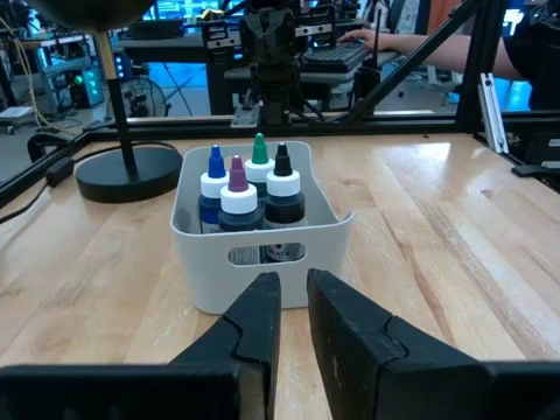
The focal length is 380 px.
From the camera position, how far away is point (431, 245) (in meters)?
0.40

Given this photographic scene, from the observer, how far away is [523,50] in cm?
84.3

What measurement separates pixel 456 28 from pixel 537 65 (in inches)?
12.31

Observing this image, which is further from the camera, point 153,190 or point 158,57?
point 158,57

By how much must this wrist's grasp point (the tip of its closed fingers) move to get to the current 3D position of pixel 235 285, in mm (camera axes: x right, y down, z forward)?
(-38, 38, 180)

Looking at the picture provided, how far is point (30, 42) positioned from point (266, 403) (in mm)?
4162

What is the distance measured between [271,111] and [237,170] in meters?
0.46

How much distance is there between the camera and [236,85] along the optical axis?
1.02 metres

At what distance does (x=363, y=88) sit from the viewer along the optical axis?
790 mm

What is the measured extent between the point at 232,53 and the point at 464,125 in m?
0.45

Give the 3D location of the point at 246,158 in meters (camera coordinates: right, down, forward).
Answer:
(-0.039, -0.060, 0.435)

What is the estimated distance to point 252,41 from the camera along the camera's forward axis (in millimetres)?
503

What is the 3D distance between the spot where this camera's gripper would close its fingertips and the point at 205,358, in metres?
0.05

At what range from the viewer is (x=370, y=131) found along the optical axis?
28.41 inches

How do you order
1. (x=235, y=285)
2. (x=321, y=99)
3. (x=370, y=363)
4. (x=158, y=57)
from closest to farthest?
(x=370, y=363) < (x=235, y=285) < (x=321, y=99) < (x=158, y=57)

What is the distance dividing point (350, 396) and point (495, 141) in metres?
0.68

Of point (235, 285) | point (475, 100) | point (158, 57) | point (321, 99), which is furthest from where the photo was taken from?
point (158, 57)

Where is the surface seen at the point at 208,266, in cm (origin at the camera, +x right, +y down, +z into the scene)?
(-5.3, 4.2, 27.6)

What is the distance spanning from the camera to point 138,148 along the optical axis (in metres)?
0.60

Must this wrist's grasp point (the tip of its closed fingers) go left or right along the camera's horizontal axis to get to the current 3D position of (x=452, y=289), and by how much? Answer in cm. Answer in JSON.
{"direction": "right", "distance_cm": 14.5}

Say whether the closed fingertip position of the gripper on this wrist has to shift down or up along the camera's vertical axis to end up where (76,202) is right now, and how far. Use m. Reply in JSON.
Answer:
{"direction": "up", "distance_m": 0.030}

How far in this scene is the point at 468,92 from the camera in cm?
70.0

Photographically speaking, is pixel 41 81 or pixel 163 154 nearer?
pixel 163 154

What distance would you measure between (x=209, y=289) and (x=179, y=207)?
2.92 inches

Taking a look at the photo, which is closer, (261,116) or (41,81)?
(261,116)

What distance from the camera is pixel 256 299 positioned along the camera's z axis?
3.28 inches

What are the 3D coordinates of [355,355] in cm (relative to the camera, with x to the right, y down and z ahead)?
(1.3, 2.6, 6.9)
